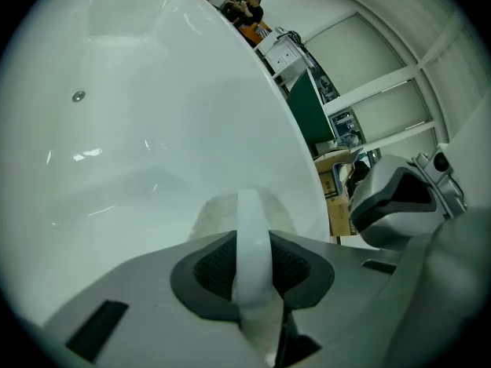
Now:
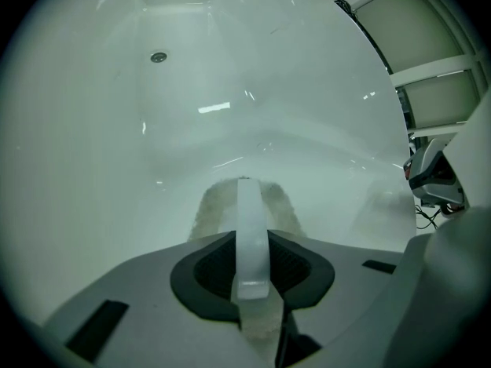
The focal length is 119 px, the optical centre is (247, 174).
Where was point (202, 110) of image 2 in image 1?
[101, 153]
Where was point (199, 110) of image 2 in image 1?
[99, 153]
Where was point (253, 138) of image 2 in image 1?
[144, 181]
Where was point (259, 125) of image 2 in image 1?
[154, 166]
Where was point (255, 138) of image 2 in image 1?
[147, 181]
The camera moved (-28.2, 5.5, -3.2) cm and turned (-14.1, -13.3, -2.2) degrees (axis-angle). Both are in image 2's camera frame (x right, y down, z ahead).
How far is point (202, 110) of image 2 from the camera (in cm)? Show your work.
In image 1: (101, 153)
Lens distortion: too large to triangulate
Depth ~ 36.4 cm
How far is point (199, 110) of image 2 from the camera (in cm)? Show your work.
In image 1: (99, 153)
Lens distortion: too large to triangulate
Depth ~ 36.0 cm
